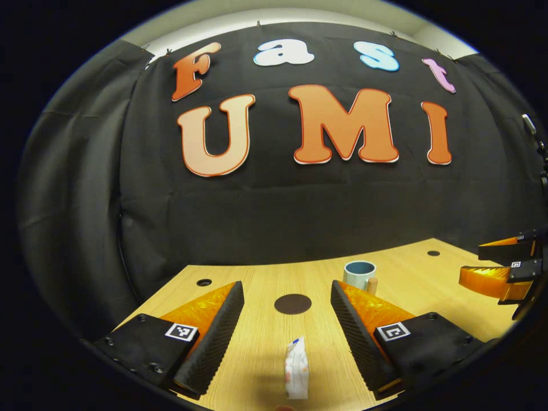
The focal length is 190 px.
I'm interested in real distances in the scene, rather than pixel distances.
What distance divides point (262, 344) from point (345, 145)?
609 millimetres

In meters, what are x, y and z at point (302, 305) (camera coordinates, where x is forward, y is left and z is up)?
(0.345, -0.060, -0.250)

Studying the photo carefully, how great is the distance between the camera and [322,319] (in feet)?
0.931

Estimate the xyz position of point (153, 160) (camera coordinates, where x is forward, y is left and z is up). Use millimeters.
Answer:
(571, 463, 199)

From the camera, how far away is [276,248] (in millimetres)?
589

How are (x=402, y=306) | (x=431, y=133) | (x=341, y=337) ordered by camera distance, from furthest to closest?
(x=431, y=133)
(x=402, y=306)
(x=341, y=337)

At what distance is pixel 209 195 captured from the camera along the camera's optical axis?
22.72 inches

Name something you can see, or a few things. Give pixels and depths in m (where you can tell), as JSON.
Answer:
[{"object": "dark round coaster", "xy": [293, 303], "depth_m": 0.356}, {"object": "pale blue cup", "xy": [361, 274]}, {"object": "white toothpaste tube", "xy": [297, 368]}, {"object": "wooden desktop", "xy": [264, 337], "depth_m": 0.250}]

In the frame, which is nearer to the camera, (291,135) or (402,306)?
(402,306)

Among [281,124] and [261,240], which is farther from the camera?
[261,240]

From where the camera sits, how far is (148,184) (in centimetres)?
58.1

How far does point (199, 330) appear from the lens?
69 mm

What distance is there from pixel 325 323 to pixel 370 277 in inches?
5.37

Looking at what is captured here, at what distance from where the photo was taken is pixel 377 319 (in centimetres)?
7.1

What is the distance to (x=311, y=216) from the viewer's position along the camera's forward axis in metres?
0.564

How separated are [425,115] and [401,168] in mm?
287

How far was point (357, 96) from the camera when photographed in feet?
1.539

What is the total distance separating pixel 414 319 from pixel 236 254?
59.9cm
